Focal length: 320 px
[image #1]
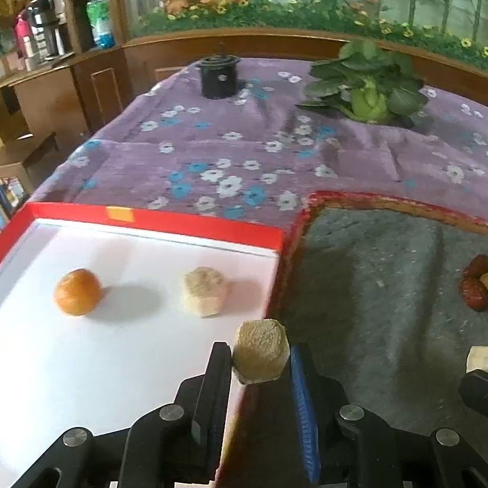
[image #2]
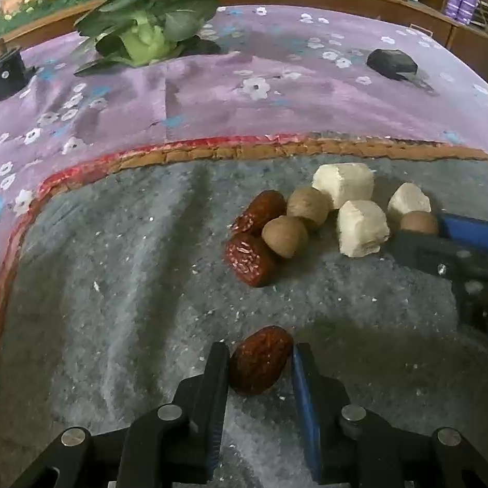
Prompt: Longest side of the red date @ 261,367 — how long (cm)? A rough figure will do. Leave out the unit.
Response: 3

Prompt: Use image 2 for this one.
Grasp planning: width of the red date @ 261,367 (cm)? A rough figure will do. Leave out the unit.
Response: 2

